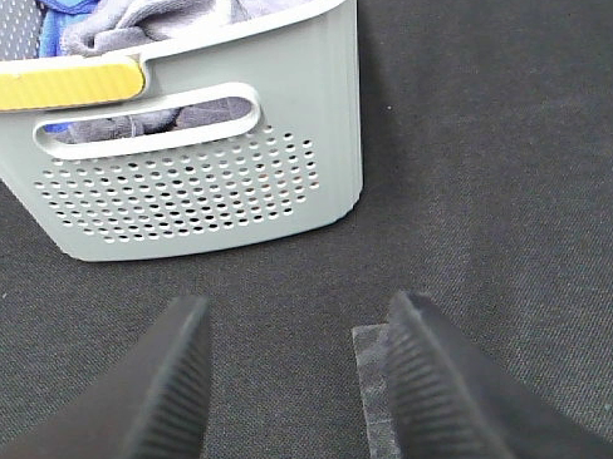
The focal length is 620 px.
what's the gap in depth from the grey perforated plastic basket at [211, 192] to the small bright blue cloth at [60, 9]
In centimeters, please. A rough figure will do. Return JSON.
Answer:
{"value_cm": 11}
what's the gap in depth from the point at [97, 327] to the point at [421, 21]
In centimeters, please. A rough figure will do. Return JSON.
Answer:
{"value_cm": 15}
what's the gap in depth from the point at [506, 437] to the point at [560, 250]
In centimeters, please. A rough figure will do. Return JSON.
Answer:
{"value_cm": 34}
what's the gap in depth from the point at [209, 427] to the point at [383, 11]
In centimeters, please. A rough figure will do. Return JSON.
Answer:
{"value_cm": 21}
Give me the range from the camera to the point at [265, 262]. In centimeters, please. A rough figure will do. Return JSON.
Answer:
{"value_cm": 43}
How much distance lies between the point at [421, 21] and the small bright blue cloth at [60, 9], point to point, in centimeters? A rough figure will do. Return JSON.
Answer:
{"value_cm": 32}
